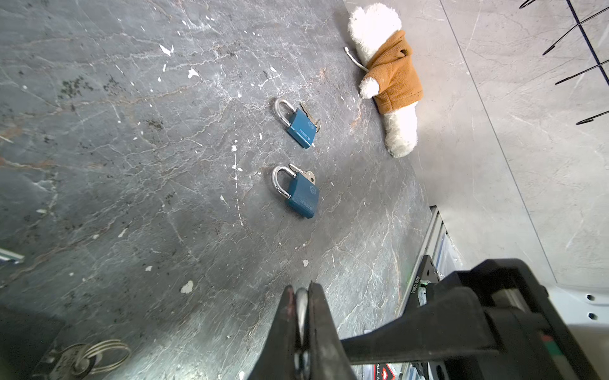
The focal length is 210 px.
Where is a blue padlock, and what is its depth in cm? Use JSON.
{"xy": [301, 195], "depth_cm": 22.8}
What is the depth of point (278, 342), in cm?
6.3
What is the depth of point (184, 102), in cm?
18.1
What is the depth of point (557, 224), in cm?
47.6
